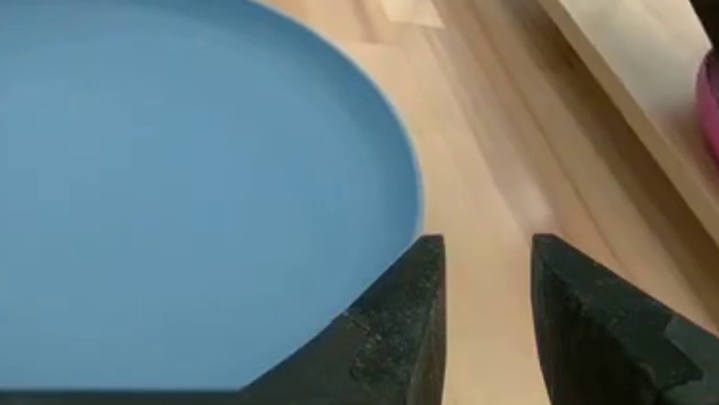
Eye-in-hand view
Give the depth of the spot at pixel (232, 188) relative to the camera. Maybe 25.9 centimeters.
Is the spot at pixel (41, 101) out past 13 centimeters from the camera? Yes.
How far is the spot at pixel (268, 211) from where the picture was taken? Roughly 25.7 centimeters.
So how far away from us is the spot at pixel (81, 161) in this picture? It's about 24.4 centimeters away.
